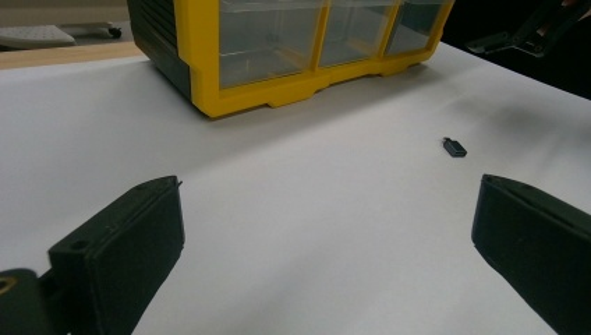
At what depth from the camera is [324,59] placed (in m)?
0.330

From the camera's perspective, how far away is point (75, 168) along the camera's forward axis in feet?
0.667

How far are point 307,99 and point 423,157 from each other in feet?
0.432

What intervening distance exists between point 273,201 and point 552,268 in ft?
0.523

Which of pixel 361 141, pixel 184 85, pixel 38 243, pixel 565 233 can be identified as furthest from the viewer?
pixel 361 141

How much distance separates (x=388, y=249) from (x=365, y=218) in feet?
0.086

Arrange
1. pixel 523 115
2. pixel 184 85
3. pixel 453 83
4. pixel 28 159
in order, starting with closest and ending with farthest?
pixel 28 159 < pixel 184 85 < pixel 523 115 < pixel 453 83

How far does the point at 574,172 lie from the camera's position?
30.2 cm

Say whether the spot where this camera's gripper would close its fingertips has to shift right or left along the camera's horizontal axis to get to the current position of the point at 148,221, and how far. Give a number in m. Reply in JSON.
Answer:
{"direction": "left", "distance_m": 0.044}

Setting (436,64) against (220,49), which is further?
(436,64)

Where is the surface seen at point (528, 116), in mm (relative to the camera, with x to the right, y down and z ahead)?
(302, -66, 389)

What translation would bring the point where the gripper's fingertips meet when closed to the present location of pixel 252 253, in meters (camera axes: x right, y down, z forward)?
(-0.034, 0.042, 0.062)

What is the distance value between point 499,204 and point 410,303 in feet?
0.355

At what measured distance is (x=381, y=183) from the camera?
24.2 cm

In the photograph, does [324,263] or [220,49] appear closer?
[324,263]

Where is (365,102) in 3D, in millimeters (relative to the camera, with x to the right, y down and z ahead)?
(80, -74, 346)

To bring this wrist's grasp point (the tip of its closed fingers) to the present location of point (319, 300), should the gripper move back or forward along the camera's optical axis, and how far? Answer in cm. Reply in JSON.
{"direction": "forward", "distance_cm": 4.7}

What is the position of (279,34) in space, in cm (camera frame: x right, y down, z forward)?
(-1.5, -11.9, 27.0)

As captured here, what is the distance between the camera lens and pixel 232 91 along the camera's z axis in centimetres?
26.3

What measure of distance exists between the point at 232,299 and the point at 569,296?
133mm

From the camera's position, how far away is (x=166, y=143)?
0.780ft

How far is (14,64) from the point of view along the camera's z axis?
29.5cm

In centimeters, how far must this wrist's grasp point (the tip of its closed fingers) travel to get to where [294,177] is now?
11.7

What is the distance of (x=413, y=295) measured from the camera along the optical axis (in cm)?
17.1

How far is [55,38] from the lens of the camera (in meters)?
1.296

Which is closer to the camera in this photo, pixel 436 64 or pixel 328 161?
pixel 328 161

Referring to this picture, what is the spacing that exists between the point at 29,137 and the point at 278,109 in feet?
0.650
